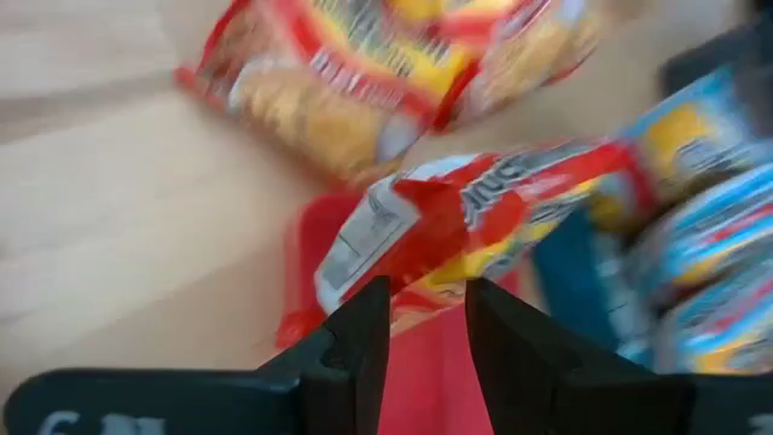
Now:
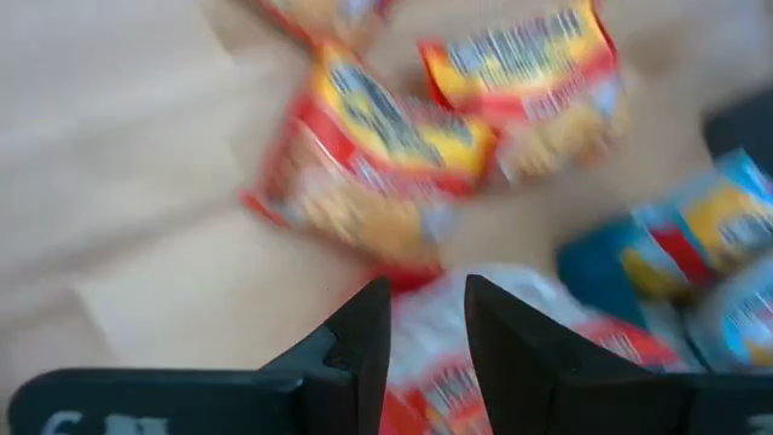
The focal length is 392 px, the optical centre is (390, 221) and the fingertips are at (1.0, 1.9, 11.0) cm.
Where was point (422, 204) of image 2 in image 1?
[381, 114]
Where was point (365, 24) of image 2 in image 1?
out of view
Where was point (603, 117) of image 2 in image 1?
[571, 37]
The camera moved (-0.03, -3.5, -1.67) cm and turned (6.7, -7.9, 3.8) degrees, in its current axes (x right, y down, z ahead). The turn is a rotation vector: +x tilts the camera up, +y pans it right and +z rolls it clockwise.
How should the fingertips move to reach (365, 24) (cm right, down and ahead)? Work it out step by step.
Match in image 1: out of view, so can't triangulate
Estimated depth ≈ 26.3 cm
Right of the camera = (x − centre x) × depth ÷ focal length = (365 − 390) × 26.3 ÷ 392 = -1.7 cm
Down from the camera = (y − centre y) × depth ÷ focal length = (24 − 221) × 26.3 ÷ 392 = -13.2 cm
Offset = (right, down, depth) − fingertips = (-1.7, -13.2, 26.3) − (1.0, 1.9, 11.0) = (-2.7, -15.1, 15.3) cm
Between the fingers? no
